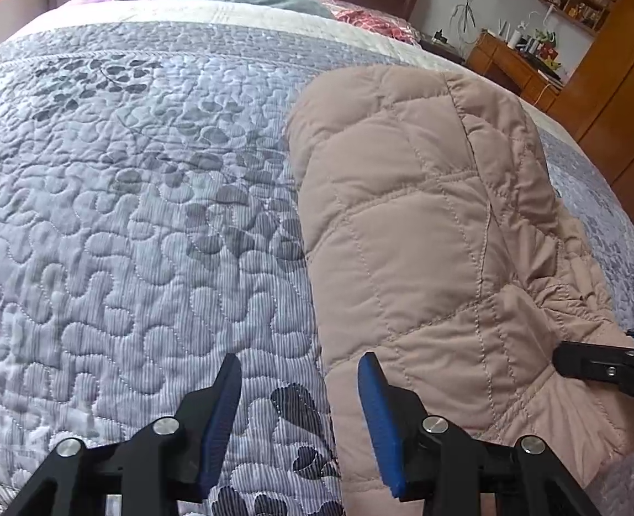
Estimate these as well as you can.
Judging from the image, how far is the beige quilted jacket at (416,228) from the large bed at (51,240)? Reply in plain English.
Looks like 22.6 cm.
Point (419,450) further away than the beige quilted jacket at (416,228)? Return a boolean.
false
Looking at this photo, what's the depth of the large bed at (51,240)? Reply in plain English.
It's about 17.6 cm away.
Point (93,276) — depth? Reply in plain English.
About 17.5 cm from the camera.
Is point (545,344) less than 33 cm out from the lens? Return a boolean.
true
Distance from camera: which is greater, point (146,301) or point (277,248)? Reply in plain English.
Point (277,248), by depth.
